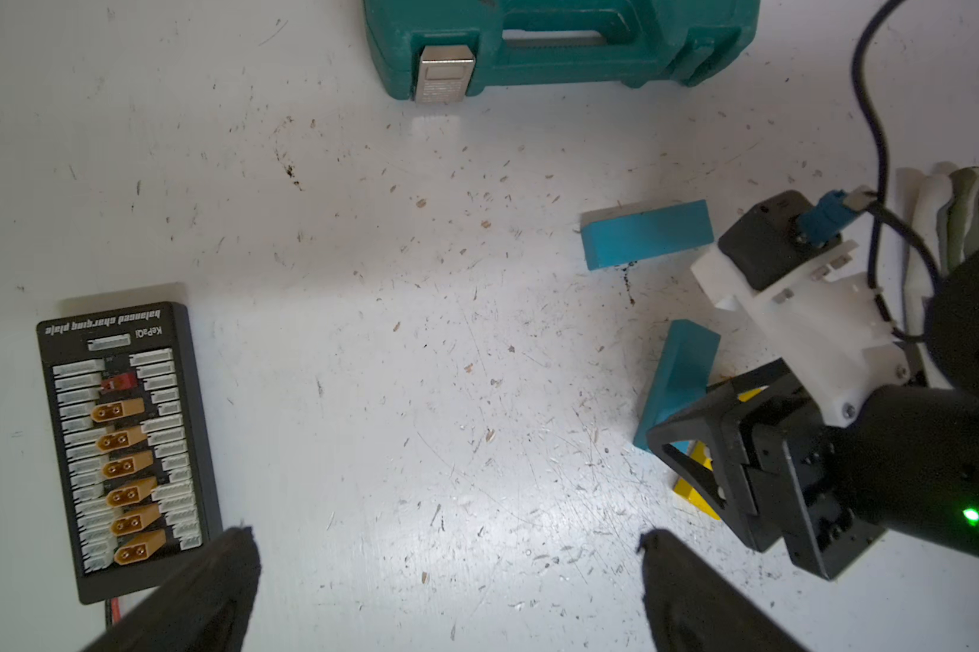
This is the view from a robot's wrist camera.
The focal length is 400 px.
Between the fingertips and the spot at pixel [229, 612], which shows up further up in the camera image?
the fingertips
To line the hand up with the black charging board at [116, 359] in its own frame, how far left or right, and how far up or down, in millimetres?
183 mm left, then 27 mm down
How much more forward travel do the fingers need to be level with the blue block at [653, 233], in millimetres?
208 mm
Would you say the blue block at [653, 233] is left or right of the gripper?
right
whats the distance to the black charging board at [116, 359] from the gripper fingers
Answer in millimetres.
224 mm
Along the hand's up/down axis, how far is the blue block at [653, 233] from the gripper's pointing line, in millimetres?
16 mm up
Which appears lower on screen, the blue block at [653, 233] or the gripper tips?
the gripper tips
